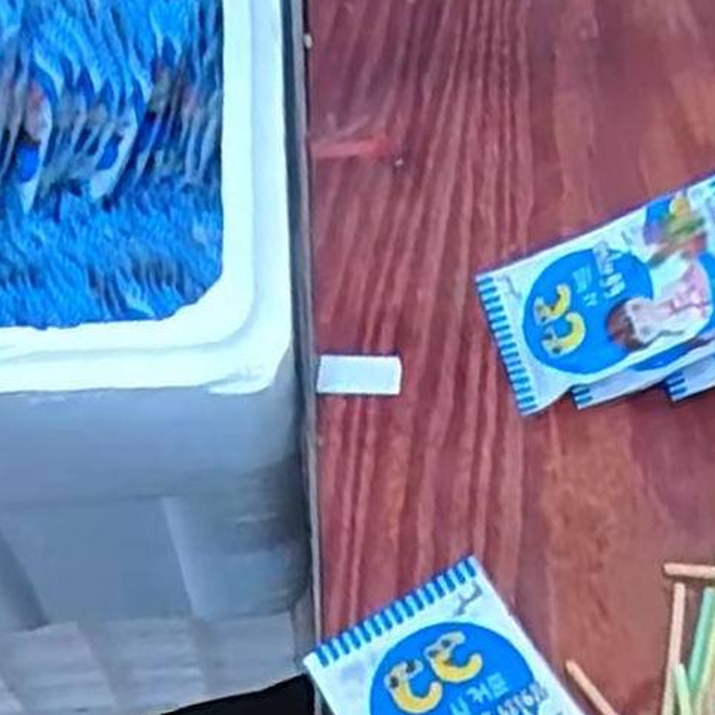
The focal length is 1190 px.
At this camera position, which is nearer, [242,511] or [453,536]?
[453,536]

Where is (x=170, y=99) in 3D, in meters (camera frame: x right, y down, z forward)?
(-0.093, -0.129, 0.603)

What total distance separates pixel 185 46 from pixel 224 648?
0.448m

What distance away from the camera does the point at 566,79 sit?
568mm

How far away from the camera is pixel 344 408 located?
0.467 metres

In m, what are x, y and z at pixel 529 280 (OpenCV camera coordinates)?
(0.070, -0.031, 0.486)

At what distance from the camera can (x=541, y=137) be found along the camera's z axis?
1.792 ft

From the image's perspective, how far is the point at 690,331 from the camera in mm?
444

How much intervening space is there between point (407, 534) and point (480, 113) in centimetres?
21.6

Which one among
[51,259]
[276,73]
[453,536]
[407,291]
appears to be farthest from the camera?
[51,259]

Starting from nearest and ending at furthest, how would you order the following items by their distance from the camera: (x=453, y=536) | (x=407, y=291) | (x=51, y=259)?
(x=453, y=536) → (x=407, y=291) → (x=51, y=259)

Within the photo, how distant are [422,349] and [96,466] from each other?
14.1 cm

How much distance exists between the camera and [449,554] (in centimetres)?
42.7

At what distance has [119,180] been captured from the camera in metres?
0.648

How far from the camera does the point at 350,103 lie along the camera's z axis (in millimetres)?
556

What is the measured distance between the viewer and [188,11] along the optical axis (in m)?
0.594

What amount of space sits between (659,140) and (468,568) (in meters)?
0.238

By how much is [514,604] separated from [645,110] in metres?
0.256

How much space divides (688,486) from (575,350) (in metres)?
0.067

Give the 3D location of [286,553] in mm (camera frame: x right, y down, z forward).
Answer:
(-33, 92, 559)

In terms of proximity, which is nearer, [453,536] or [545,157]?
[453,536]

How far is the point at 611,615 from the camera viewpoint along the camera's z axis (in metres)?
0.413

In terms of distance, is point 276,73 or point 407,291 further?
point 276,73
